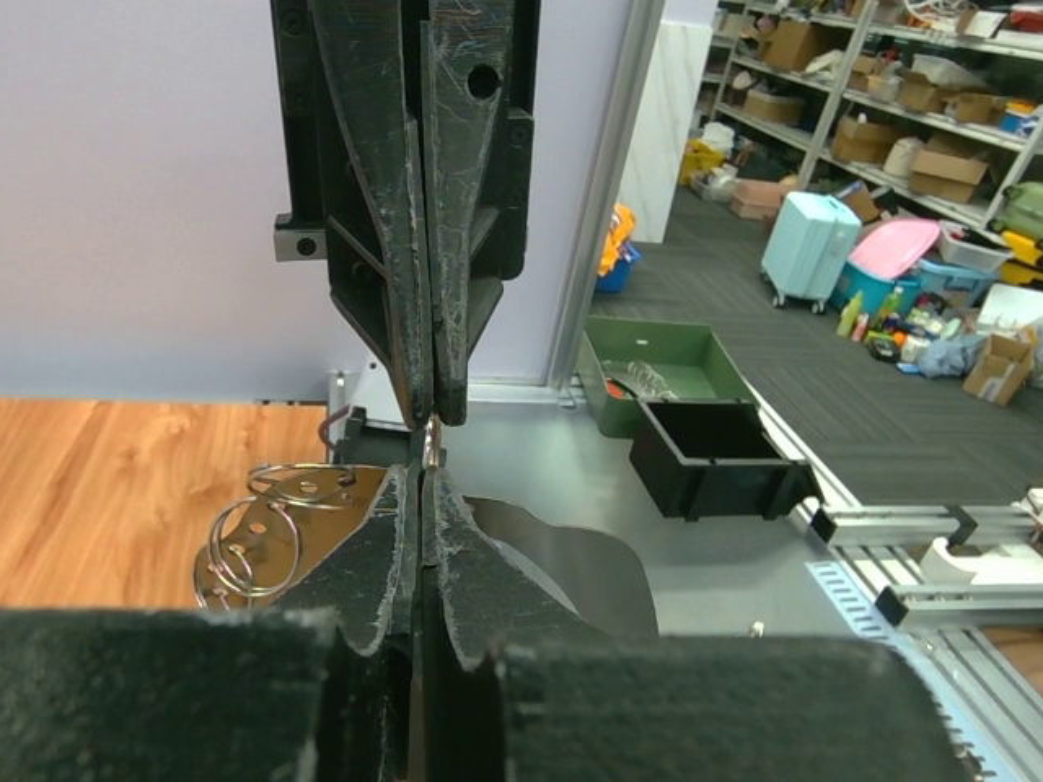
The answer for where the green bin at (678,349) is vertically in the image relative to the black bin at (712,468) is up.
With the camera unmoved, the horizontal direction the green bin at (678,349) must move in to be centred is left.
